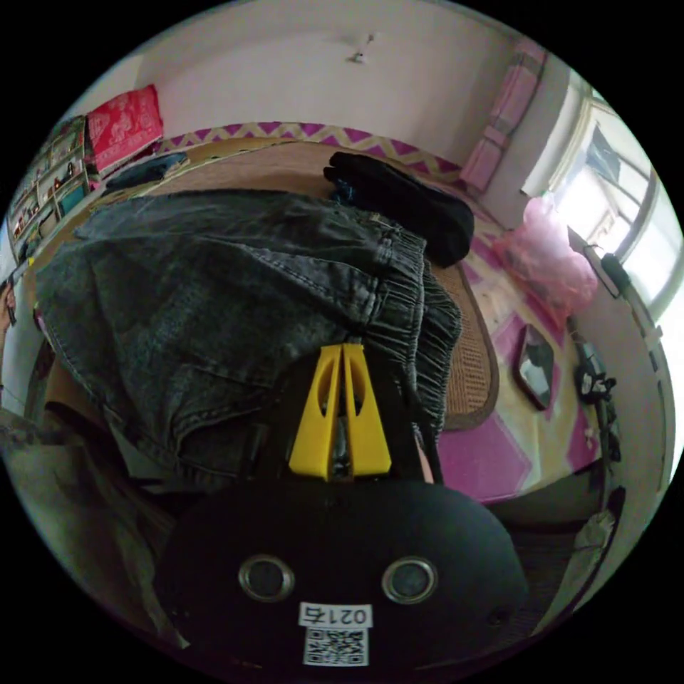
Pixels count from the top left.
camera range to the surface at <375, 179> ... 31.1 centimetres.
